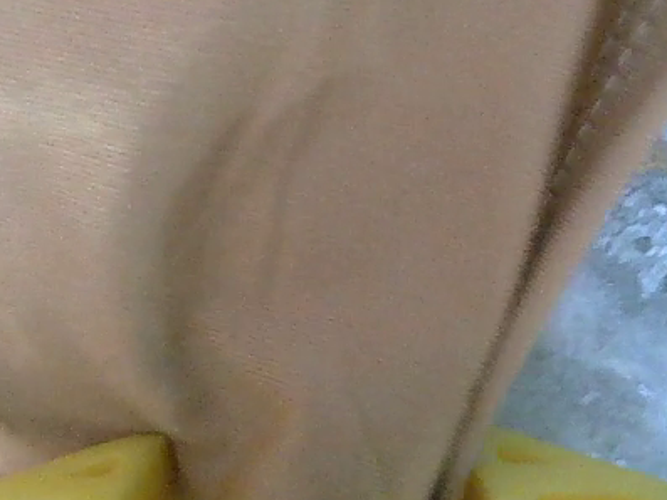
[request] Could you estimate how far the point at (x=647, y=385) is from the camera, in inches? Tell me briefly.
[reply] Close to 3.7 in.
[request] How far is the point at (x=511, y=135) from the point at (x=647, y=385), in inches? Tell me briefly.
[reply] Straight line: 1.8 in.
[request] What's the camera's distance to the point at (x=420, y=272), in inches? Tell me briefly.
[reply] Maybe 2.9 in.
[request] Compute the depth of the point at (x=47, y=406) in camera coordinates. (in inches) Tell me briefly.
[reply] Maybe 3.4 in.
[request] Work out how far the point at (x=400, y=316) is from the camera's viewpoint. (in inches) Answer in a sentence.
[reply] The point at (x=400, y=316) sits about 2.9 in away.
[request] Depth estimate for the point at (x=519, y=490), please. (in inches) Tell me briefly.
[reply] Somewhere near 2.9 in.
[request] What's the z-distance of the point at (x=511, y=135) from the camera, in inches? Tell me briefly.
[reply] 2.8 in from the camera.
